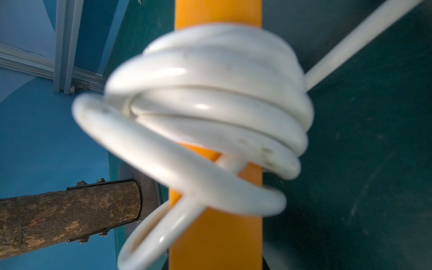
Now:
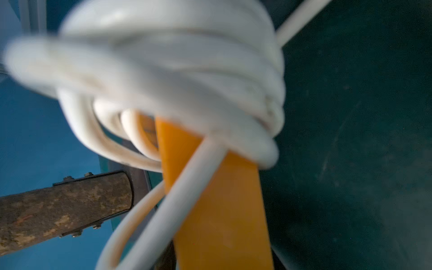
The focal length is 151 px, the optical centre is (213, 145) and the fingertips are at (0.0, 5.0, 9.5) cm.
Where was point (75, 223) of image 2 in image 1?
[84, 230]
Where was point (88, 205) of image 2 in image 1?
[98, 212]
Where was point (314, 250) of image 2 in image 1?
out of view
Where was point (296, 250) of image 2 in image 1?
out of view
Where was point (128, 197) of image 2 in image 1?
[136, 207]
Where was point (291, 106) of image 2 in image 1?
[319, 146]
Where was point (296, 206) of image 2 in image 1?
[319, 247]
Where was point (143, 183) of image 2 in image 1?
[154, 194]
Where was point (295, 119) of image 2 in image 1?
[322, 159]
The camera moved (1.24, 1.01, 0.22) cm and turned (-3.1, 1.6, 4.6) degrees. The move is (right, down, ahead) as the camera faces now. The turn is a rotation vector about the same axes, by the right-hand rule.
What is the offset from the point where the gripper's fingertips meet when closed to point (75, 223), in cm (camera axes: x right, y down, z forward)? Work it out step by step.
Same point in image 1: (84, 230)
Lens distortion: small, but non-square pixels can throw off triangulation
Estimated depth ≈ 17.3 cm
Right of the camera ≈ -15.8 cm
Down from the camera ≈ 8.4 cm
Offset = (right, down, depth) − fingertips = (-15.8, 8.4, 17.3) − (0.0, 5.0, 9.5) = (-15.8, 3.4, 7.8) cm
Would closing now pinch that exact spot? no
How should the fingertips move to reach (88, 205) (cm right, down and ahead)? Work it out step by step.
Same point in image 1: (98, 212)
Lens distortion: small, but non-square pixels can throw off triangulation
Estimated depth ≈ 18.1 cm
Right of the camera ≈ -14.9 cm
Down from the camera ≈ 6.7 cm
Offset = (right, down, depth) − fingertips = (-14.9, 6.7, 18.1) − (0.0, 5.0, 9.5) = (-14.9, 1.7, 8.6) cm
Would closing now pinch that exact spot? no
